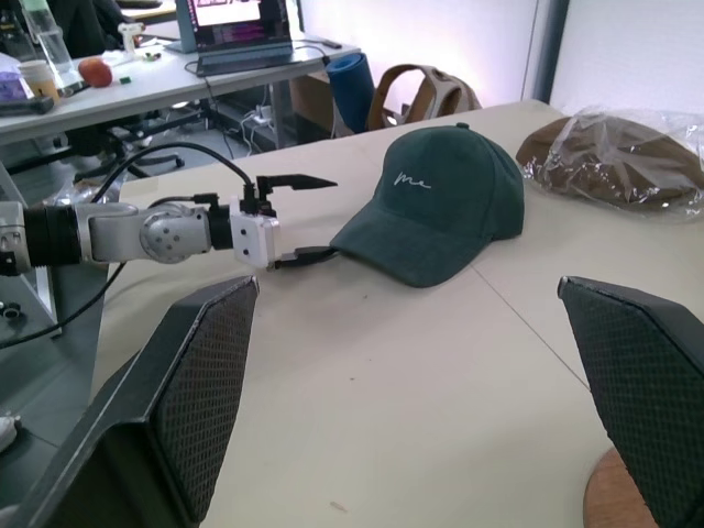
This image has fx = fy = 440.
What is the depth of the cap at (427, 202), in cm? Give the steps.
Actual span: about 15.0 cm
Edges: (382, 175), (490, 241)
Span in pixels = sqrt((490 - 382)^2 + (241 - 175)^2) = 127 px
Depth = focal length * actual span / span in pixels = 440 * 15.0 / 127 = 52.0 cm
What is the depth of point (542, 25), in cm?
103.8
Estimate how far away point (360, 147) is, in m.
0.751
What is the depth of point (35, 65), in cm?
112.4
